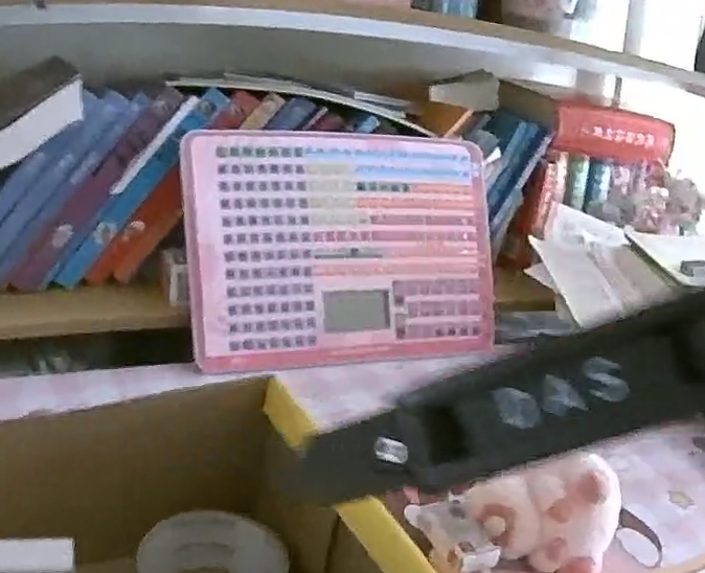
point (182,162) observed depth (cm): 67.7
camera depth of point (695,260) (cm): 78.7
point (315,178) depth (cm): 73.2
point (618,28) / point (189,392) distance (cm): 62.1
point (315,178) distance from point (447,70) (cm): 33.9
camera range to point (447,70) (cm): 97.3
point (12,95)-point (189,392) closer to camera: point (189,392)
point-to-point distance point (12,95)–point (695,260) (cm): 70.5
